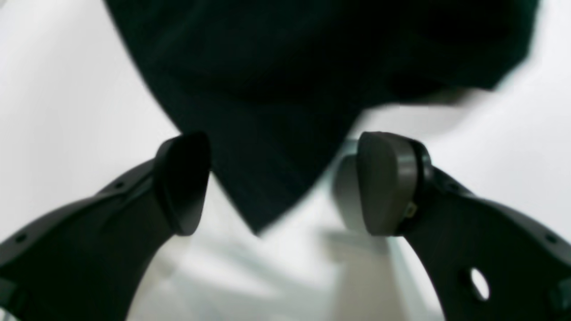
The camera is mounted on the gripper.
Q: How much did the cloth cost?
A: The photo doesn't show what the cloth cost, so I can't tell.
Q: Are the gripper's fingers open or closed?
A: Open, with a gap between them
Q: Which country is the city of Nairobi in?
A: Nairobi is in Kenya.
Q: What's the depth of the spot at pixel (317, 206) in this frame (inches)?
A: 5.0 inches
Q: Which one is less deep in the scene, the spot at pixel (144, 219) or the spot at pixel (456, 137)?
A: the spot at pixel (144, 219)
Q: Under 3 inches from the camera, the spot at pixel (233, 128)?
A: nope
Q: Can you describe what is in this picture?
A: A dark piece of cloth lies on a pale surface, with the two black fingers of a gripper reaching in from the bottom of the view.
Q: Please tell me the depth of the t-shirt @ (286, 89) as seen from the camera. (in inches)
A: 5.6 inches
